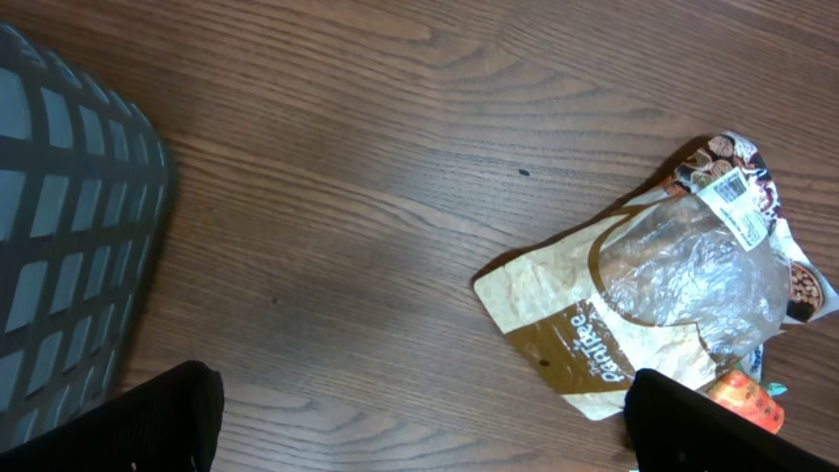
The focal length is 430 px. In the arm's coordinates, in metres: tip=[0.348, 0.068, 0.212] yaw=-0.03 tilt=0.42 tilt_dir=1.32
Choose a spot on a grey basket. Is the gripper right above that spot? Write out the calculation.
Grey basket: at (88, 175)
Spot straight below the gripper: (390, 267)
Error right in the picture ~ -0.136 m
Error up in the picture ~ 0.055 m
Picture right, in the arm's axes = (cos(yaw), sin(yaw)) = (cos(-0.03), sin(-0.03)) = (1.000, -0.030)
Picture up, in the arm's axes = (-sin(yaw), cos(yaw)) = (0.030, 1.000)
Move = error right * picture right + error up * picture up = -0.136 * (1.000, -0.030) + 0.055 * (0.030, 1.000) = (-0.134, 0.059) m
New position = tip + move = (0.348, 0.068) + (-0.134, 0.059) = (0.214, 0.127) m
Distance to move = sqrt((-0.134)**2 + 0.059**2) = 0.146 m
Lined up (within 0.02 m)? 0.146 >= 0.02, so no
